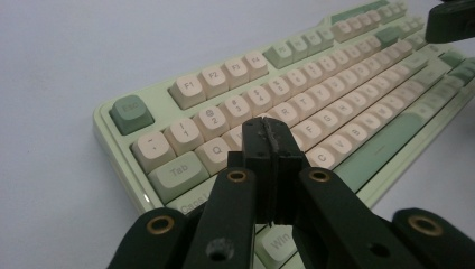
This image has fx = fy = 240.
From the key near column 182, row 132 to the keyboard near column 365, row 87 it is 15 centimeters.
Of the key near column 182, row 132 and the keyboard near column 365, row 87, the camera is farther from the keyboard.
